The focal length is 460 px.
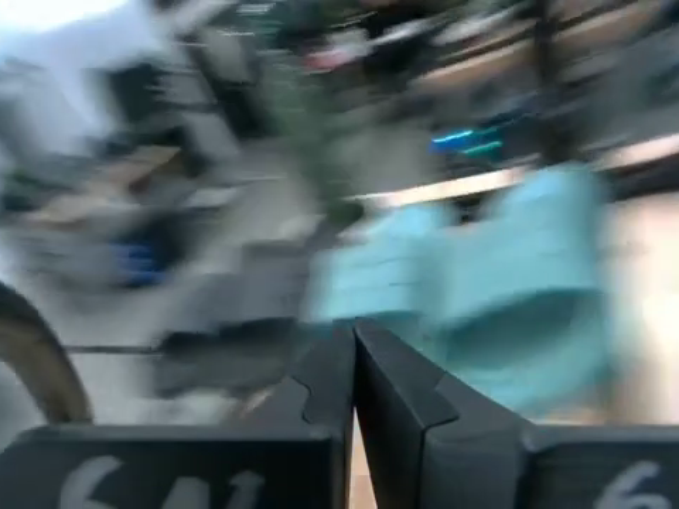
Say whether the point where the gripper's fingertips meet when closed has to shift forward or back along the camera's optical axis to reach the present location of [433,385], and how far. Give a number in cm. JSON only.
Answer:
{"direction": "back", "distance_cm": 4.0}

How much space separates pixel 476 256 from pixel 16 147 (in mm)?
4604

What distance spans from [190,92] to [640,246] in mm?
4382

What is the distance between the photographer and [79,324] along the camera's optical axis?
3604 millimetres

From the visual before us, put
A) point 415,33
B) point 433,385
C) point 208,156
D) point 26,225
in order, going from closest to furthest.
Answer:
point 433,385
point 26,225
point 415,33
point 208,156

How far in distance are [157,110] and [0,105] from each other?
127.0 centimetres

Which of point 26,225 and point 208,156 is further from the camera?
point 208,156

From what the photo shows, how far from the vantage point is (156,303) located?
338.5 cm

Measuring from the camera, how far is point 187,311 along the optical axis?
0.458m

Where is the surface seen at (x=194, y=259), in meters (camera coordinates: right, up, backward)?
(-1.229, -0.041, -3.810)

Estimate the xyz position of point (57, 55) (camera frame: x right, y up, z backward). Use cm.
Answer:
(-243.1, 171.4, -378.9)

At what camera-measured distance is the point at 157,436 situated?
33 millimetres

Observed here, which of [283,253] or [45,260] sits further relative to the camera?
[45,260]

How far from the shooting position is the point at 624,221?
0.644 m

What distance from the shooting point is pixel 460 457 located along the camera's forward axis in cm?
4.8

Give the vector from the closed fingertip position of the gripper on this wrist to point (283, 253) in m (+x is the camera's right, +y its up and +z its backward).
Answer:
(-0.067, 0.021, -0.401)

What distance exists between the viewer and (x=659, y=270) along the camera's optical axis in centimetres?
53.9

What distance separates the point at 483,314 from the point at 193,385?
0.259 metres

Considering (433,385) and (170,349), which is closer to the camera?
(433,385)

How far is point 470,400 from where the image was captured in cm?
6.6

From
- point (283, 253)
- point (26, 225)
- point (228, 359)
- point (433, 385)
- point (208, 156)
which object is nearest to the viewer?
point (433, 385)

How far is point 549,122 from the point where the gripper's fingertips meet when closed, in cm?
65.2

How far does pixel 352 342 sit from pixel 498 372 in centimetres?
21.6

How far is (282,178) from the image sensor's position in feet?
14.287

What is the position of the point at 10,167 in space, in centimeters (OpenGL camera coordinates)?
(-285.8, 75.8, -379.2)

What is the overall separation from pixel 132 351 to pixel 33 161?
2189 millimetres

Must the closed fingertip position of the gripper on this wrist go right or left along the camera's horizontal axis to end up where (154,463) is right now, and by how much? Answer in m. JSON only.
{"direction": "left", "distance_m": 0.017}
